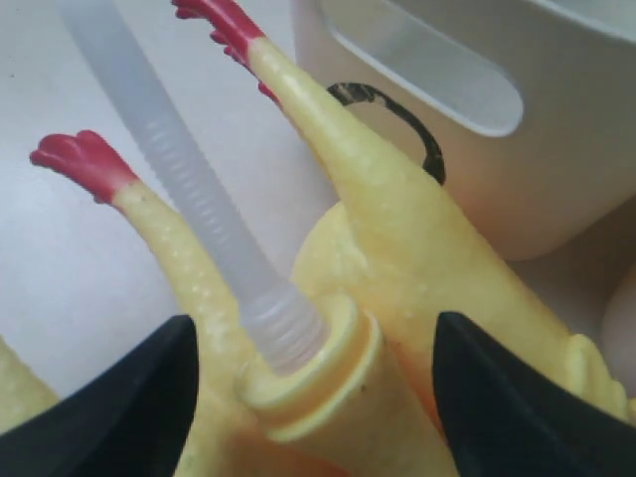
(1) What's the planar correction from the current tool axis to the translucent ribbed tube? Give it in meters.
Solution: 0.007 meters to the left, then 0.007 meters up.
